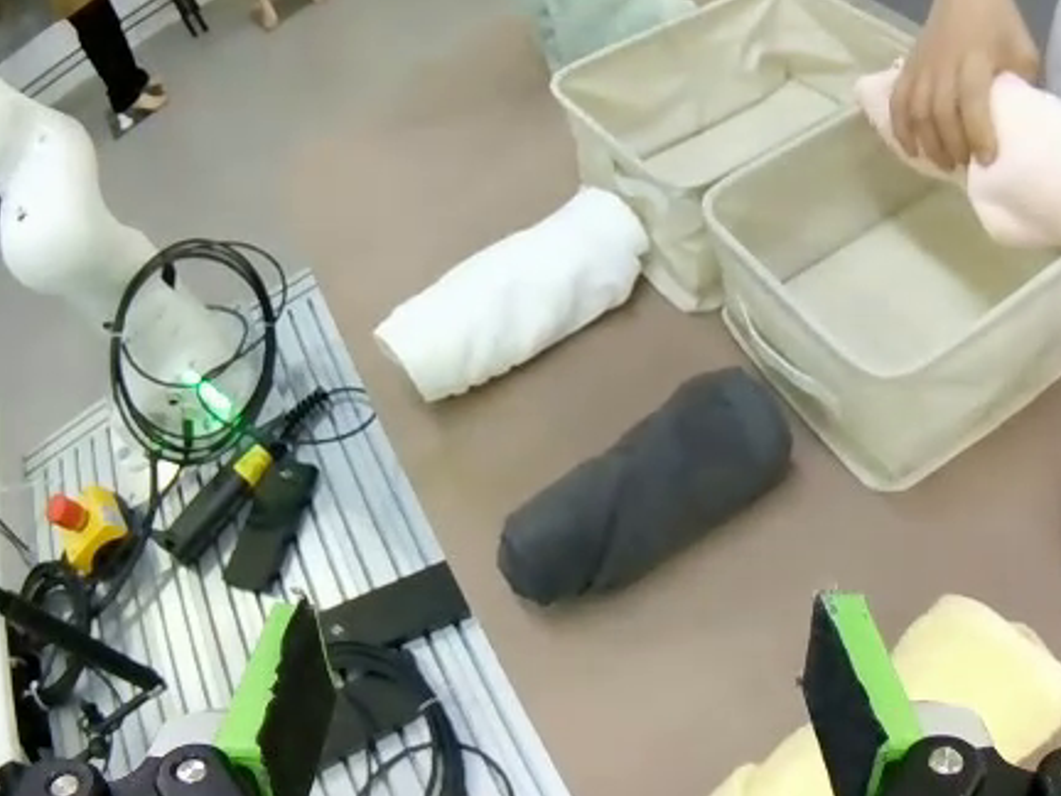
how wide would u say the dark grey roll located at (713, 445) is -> around 0.082 meters
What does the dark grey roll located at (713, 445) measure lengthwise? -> around 0.213 meters
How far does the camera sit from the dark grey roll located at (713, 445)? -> around 0.577 meters
